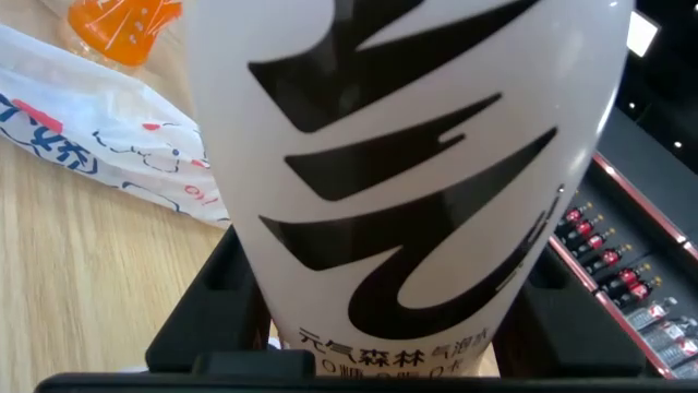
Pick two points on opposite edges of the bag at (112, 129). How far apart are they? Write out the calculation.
Physical span ~ 7.5 cm
Edge pixels: (92, 178), (133, 79)
Span in pixels = sqrt((133 - 92)**2 + (178 - 79)**2) = 107 px
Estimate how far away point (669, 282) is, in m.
1.747
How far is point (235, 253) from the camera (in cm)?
9.3
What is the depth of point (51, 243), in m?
0.198
